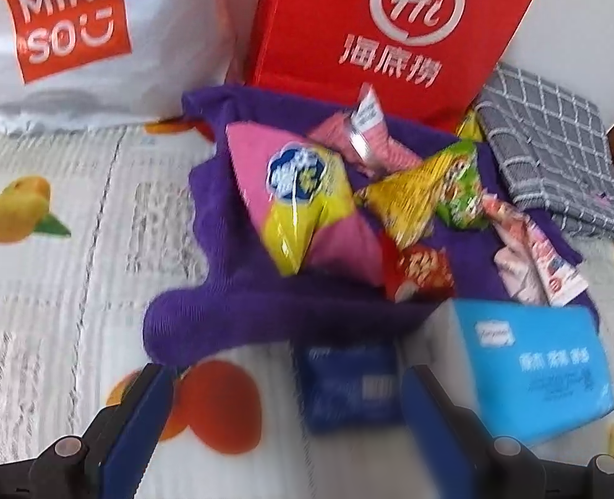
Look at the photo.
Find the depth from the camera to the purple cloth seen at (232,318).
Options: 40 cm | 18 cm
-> 18 cm
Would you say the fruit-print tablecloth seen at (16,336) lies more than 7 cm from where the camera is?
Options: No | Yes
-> Yes
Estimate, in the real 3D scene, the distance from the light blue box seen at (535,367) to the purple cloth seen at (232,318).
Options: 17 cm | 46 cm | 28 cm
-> 17 cm
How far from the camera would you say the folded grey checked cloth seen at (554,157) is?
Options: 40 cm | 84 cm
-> 40 cm
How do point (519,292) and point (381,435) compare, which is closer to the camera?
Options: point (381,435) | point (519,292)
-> point (381,435)
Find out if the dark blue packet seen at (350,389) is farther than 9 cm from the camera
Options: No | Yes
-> Yes
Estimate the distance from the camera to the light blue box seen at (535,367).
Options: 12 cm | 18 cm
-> 18 cm
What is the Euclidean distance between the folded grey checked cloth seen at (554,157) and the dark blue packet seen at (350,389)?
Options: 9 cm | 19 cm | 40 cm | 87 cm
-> 40 cm
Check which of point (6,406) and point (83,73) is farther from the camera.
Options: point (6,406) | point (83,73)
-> point (83,73)
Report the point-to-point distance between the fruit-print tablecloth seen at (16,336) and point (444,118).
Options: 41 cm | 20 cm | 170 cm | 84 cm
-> 41 cm
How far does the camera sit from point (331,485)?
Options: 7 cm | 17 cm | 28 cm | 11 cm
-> 17 cm
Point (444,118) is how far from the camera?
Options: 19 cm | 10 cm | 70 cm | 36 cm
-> 36 cm
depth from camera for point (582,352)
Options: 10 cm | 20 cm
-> 20 cm
